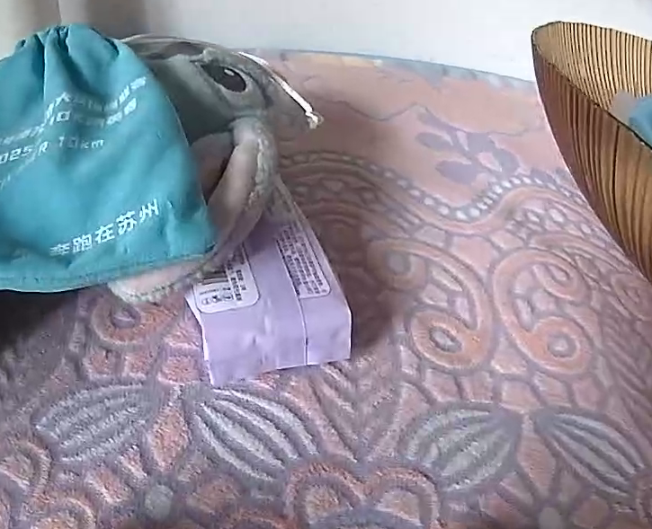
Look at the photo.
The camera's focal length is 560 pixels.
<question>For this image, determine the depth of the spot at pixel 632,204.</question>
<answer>6.4 inches</answer>
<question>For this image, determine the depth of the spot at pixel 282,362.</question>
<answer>5.9 inches</answer>
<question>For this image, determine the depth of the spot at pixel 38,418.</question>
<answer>5.3 inches</answer>
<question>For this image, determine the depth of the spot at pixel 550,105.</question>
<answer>7.9 inches</answer>
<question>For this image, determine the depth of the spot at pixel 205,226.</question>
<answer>5.5 inches</answer>
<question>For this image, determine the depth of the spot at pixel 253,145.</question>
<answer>6.8 inches</answer>
